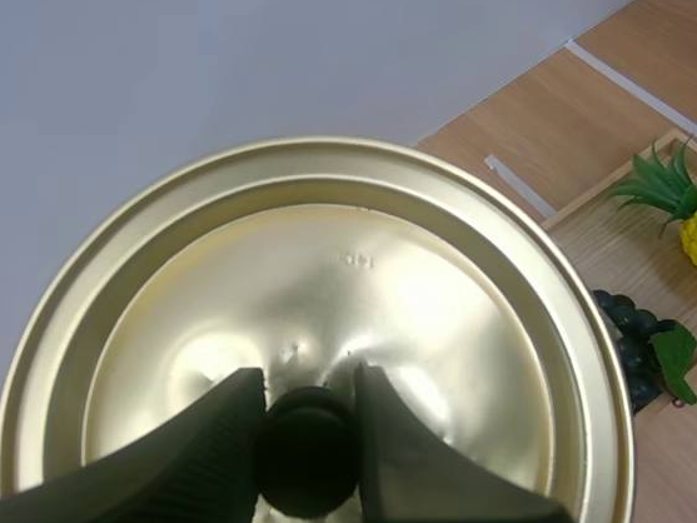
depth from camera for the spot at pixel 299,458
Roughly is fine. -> Approximately 11 centimeters.
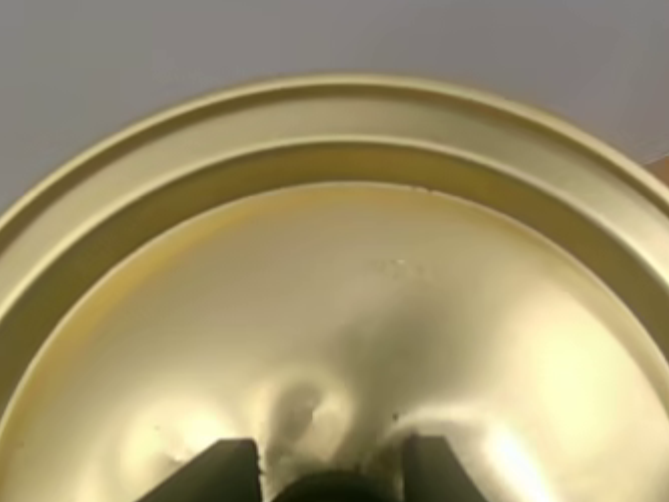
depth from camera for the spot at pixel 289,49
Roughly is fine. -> Approximately 28 centimeters.
